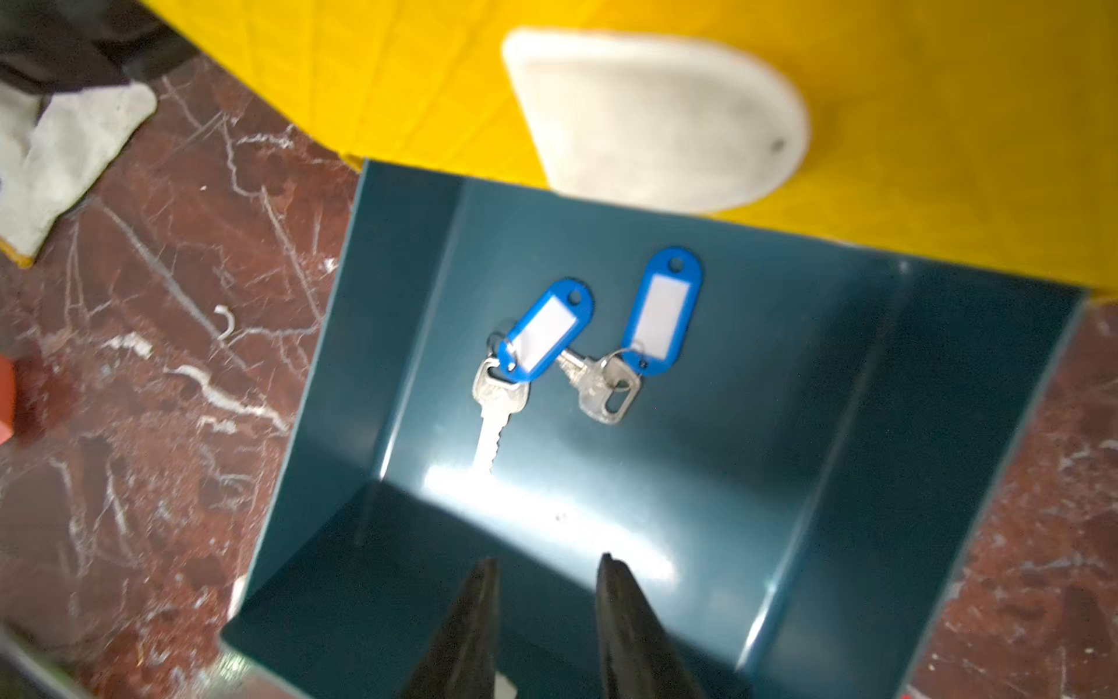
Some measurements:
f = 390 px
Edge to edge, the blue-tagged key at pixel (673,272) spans 2.2 cm.
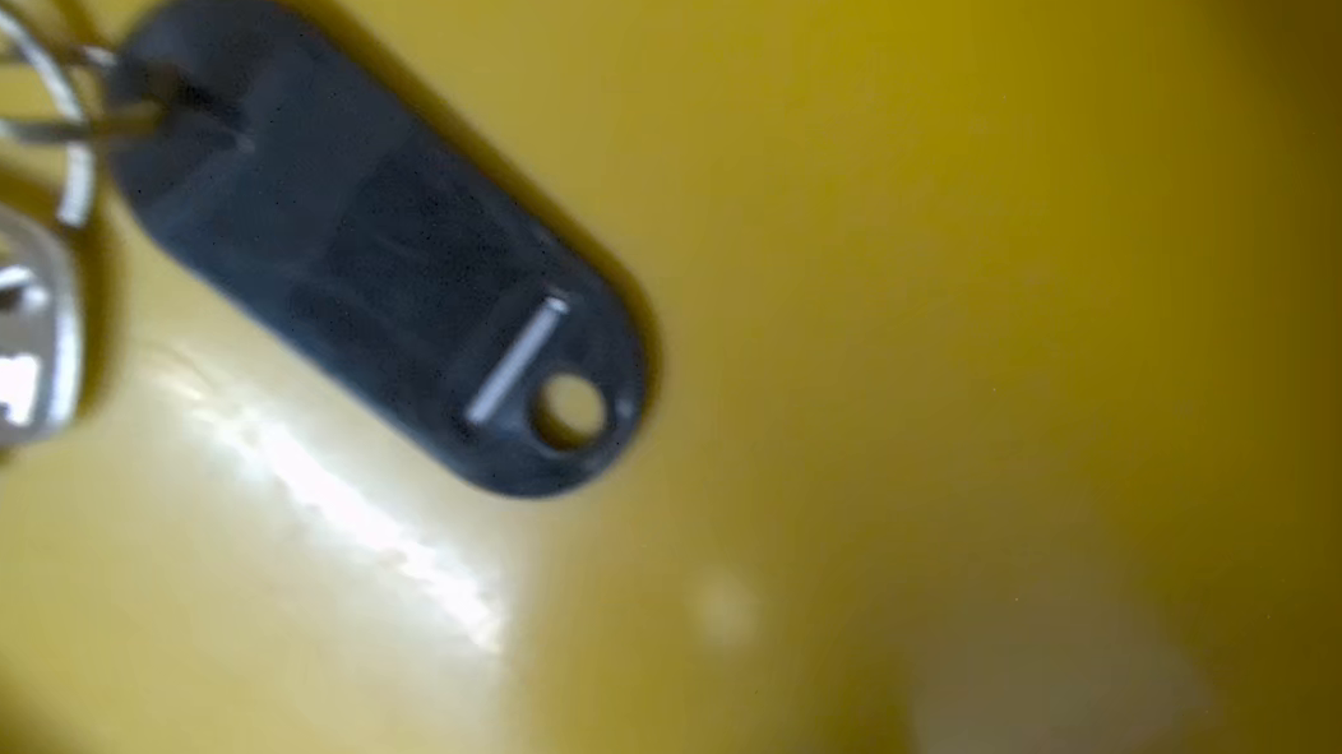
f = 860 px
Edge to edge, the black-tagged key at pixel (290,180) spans 2.2 cm.
